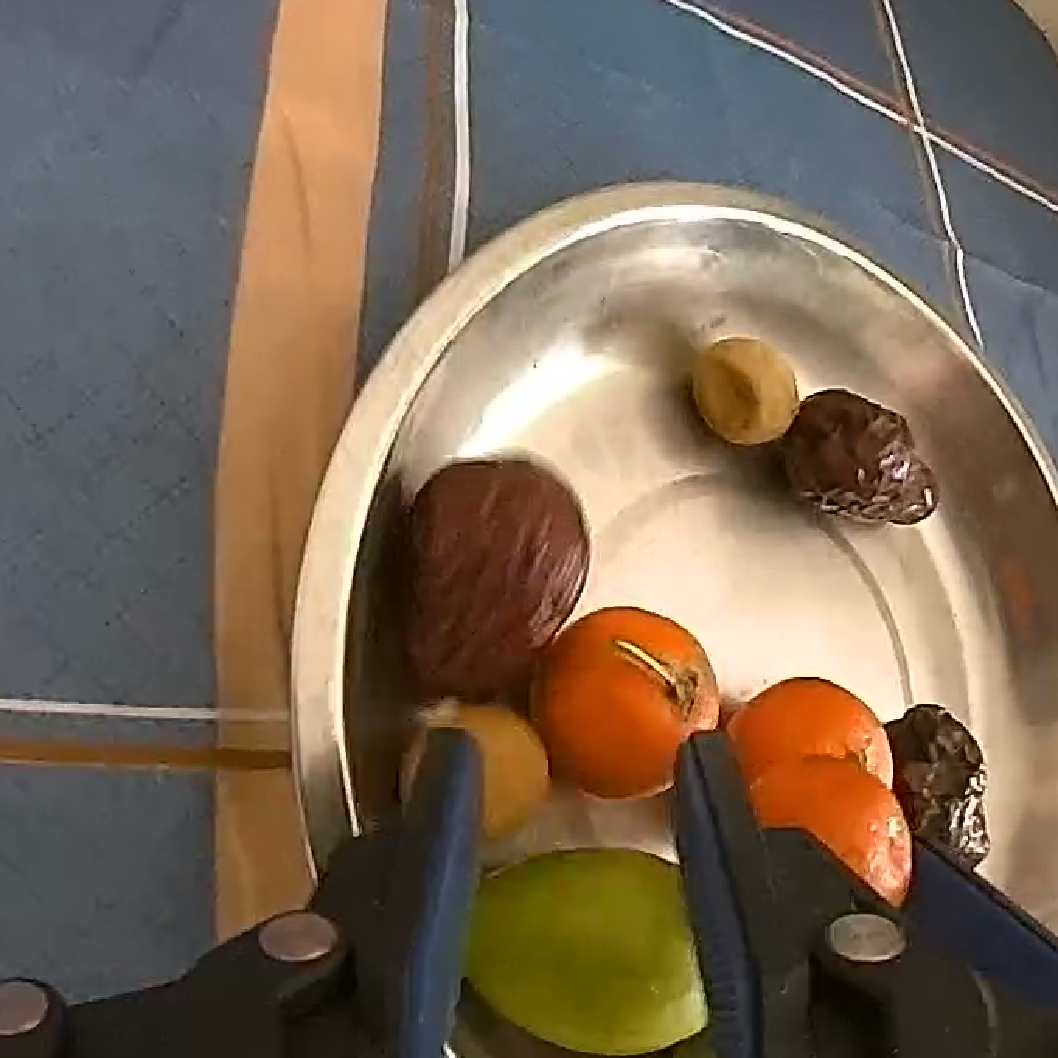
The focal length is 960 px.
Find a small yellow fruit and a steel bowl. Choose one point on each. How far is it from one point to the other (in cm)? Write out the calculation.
Small yellow fruit: at (746, 389), depth ≈ 21.6 cm
Steel bowl: at (555, 347), depth ≈ 20.0 cm
Difference in the image plane ≈ 4.4 cm
Depth difference = 21.6 - 20.0 = 1.6 cm
Distance = √(difference in the image plane² + depth difference²) = √(4.4² + 1.6²) = 4.7 cm
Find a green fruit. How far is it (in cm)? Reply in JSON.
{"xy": [581, 950], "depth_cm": 14.8}
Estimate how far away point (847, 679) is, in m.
0.233
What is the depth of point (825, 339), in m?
0.242
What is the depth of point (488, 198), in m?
0.203
